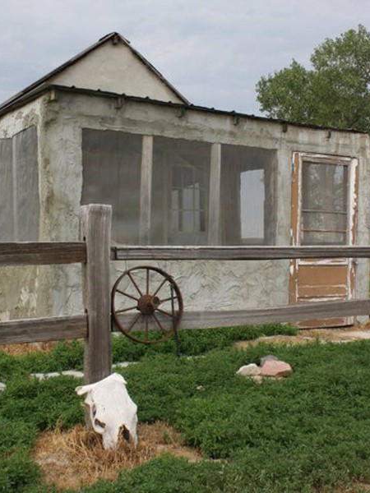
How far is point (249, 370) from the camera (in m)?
5.609
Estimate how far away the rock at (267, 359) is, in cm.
590.2
